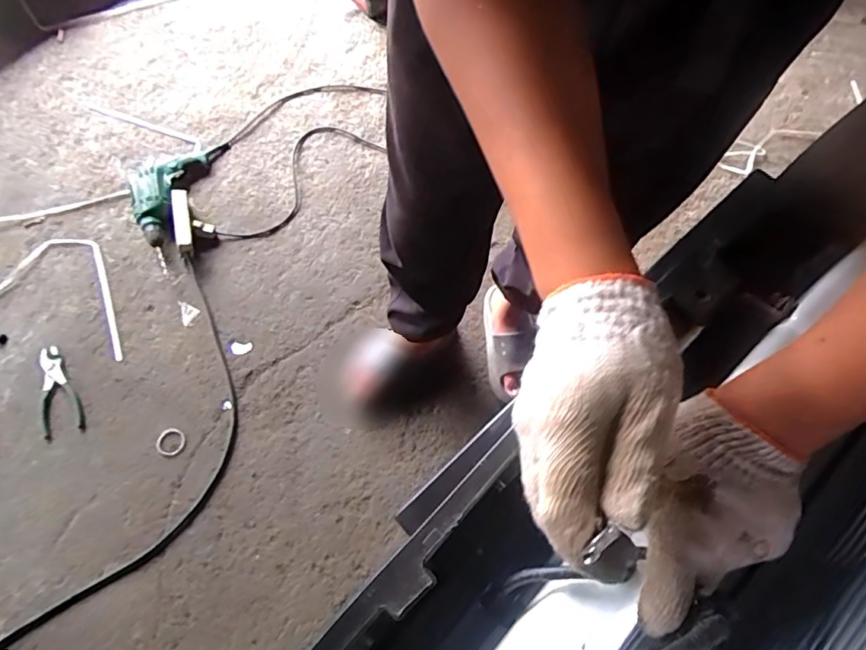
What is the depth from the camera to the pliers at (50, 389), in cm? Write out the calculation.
Edge pixels: (39, 353), (52, 438)
Real size across the view ≈ 18.1 cm
Size in pixels = √((52 - 39)² + (438 - 353)²) = 86 px
Focal length ≈ 520 px
Distance = focal length × real size / size in pixels = 520 × 18.1 / 86 = 109.4 cm
